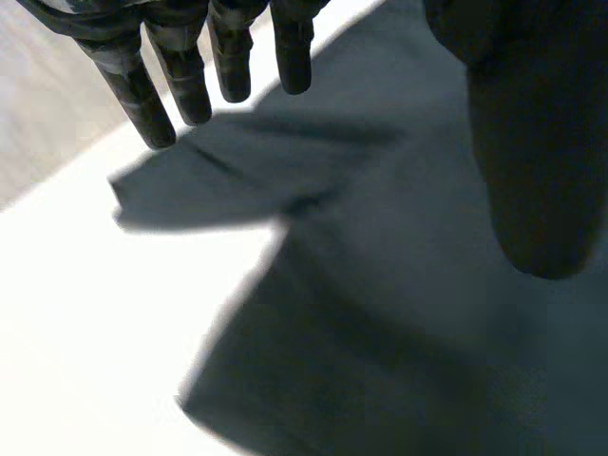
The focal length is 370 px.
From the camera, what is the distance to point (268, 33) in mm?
744

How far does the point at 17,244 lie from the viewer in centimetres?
51.8

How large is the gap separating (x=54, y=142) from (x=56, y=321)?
0.401 m

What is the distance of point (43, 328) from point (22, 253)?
0.569ft

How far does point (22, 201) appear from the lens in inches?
24.35

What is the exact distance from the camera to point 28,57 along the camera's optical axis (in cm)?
58.4

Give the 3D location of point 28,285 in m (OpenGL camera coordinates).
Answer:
(-0.327, -0.064, -0.437)

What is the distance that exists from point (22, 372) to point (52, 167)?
0.427 m

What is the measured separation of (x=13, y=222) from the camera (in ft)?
1.879

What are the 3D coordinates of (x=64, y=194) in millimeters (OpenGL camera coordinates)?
(-375, 57, -576)

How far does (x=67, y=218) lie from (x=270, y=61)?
15.15 inches

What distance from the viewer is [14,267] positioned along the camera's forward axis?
1.561ft

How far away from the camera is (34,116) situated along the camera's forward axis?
0.612 meters

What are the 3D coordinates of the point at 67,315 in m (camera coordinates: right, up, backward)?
(-0.244, -0.087, -0.381)

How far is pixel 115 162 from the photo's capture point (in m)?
0.584

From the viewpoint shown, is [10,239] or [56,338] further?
[10,239]

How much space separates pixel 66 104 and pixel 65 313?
1.396 feet

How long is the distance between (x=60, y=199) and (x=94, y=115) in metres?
0.186

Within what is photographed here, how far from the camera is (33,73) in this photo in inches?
23.40
